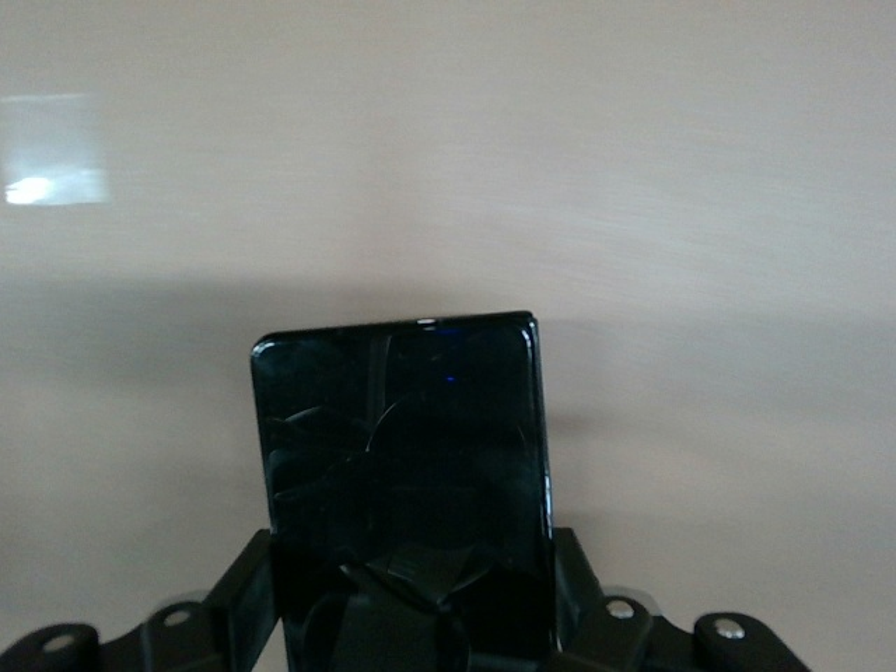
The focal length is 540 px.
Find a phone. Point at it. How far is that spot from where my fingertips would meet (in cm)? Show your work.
Where the fingertips would meet: at (418, 547), depth ≈ 16.4 cm
Phone: at (402, 427), depth ≈ 12.7 cm
Forward = object depth − fingertip depth = 12.7 − 16.4 = -3.7 cm
Right of the fingertips ≈ -0.1 cm
Down from the fingertips ≈ -4.2 cm
Straight-line distance = √(forward² + right² + down²) = √((-3.7)² + (-0.1)² + (-4.2)²) = 5.6 cm
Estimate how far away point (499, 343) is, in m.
0.124
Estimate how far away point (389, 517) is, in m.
0.129
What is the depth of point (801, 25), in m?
0.149
